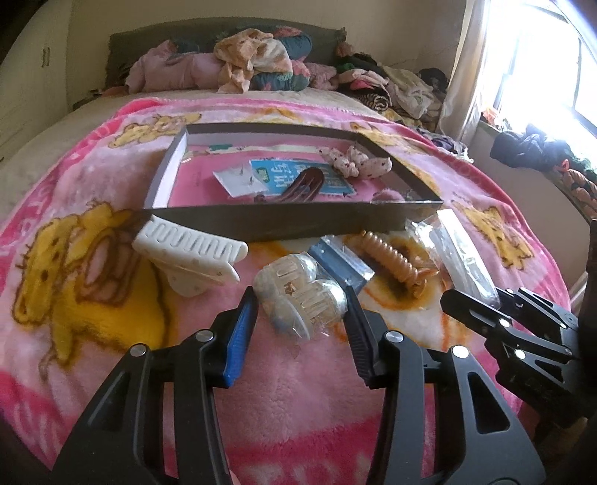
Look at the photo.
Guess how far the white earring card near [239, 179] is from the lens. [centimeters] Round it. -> It's about 23 cm away.
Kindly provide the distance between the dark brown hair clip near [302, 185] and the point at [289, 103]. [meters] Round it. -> Close to 0.53 m.
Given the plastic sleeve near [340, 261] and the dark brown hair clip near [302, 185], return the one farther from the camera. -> It's the dark brown hair clip.
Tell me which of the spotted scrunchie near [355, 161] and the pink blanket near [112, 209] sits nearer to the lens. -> I'd say the pink blanket.
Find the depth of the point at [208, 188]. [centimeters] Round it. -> 23 cm or so.
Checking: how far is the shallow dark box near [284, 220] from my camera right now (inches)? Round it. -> Looks like 7 in.
